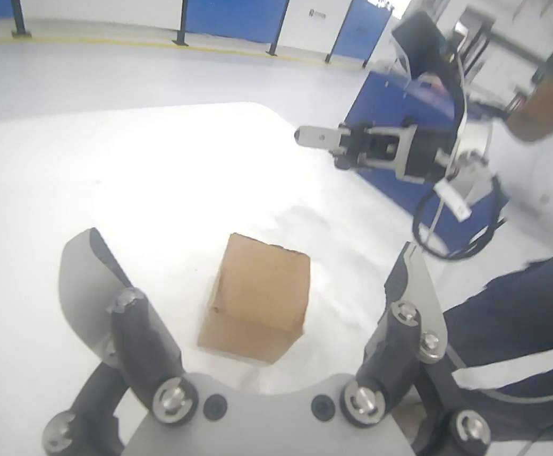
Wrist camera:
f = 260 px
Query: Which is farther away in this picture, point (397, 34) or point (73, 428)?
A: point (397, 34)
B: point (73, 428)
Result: A: point (397, 34)
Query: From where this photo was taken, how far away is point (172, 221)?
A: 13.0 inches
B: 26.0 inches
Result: A: 13.0 inches
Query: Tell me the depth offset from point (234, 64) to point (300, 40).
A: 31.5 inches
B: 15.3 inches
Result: A: 31.5 inches
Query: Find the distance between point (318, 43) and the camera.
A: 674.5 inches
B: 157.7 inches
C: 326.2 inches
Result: B: 157.7 inches
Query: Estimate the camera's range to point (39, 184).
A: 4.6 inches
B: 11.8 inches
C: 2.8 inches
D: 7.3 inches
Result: B: 11.8 inches
